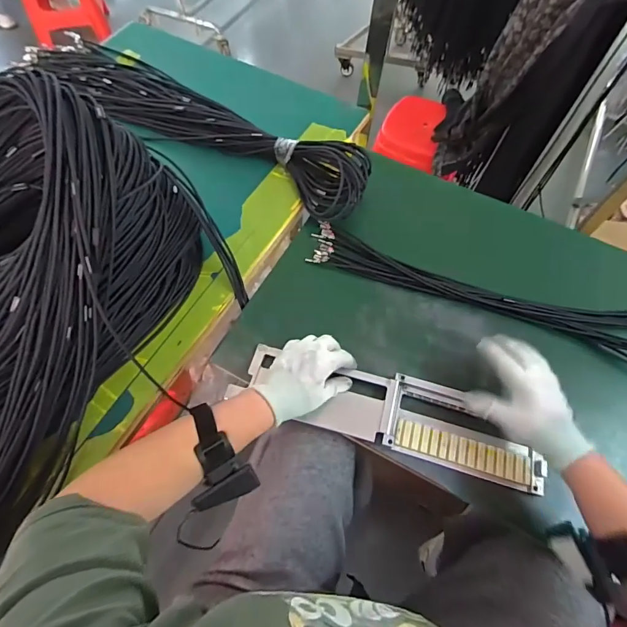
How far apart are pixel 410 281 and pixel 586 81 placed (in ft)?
1.880

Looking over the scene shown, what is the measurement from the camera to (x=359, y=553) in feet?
3.986

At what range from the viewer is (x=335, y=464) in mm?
519

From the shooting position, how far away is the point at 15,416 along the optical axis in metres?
0.426

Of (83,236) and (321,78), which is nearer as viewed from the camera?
(83,236)

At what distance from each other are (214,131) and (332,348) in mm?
453

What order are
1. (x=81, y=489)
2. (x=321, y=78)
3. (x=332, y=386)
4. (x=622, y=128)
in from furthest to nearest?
(x=321, y=78) > (x=622, y=128) > (x=332, y=386) > (x=81, y=489)

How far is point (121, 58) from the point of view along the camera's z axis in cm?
80.6

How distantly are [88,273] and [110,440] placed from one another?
20.8cm

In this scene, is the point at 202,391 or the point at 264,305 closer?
the point at 264,305

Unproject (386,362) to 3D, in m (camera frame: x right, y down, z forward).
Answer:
(0.105, 0.071, 0.563)

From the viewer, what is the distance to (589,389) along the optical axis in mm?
621

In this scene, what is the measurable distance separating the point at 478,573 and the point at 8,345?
63.0 centimetres

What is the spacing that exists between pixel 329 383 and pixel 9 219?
46.6 centimetres

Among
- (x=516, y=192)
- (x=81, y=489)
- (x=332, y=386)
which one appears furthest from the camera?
(x=516, y=192)

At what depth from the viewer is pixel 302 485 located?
19.64 inches

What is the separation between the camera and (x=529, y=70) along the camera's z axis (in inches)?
32.92

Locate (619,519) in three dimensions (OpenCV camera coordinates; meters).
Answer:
(0.295, 0.199, 0.380)

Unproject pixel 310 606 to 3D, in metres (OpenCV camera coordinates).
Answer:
(-0.002, 0.244, 0.327)

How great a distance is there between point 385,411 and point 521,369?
17.1 cm

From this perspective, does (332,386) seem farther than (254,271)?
No

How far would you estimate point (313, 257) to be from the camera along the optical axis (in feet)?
2.073

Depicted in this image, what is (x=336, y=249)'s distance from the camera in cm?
63.7
